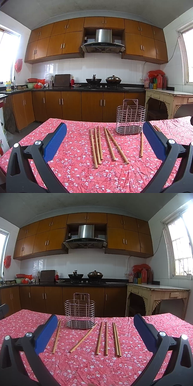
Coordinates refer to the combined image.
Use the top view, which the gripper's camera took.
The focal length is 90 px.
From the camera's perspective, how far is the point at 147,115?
131.5 centimetres

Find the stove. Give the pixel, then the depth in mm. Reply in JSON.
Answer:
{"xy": [103, 87], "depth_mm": 1607}

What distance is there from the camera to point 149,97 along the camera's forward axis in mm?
1274

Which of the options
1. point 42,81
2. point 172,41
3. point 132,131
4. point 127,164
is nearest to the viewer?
point 127,164

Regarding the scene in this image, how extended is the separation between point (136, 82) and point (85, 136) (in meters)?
1.914

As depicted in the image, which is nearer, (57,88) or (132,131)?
(132,131)

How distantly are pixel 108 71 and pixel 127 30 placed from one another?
3.416ft

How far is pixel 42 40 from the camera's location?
1.572 meters

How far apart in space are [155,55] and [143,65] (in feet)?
1.434

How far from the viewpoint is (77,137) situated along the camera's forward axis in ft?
1.240

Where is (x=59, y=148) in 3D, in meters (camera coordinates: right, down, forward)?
(-0.143, 0.193, 0.284)

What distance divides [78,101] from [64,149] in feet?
4.124

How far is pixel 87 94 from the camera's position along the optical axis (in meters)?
1.501

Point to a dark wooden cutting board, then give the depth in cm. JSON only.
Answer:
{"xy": [62, 80], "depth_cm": 196.4}

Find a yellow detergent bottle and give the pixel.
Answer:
(8, 85)

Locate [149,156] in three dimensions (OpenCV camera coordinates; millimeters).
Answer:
(174, 209, 222)

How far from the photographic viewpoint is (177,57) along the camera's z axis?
45.39 inches

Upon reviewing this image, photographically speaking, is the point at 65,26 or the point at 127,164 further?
the point at 65,26

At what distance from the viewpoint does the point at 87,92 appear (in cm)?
149.4

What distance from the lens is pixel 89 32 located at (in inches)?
67.90

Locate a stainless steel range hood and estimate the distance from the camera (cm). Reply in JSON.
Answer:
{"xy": [103, 41], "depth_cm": 158.8}
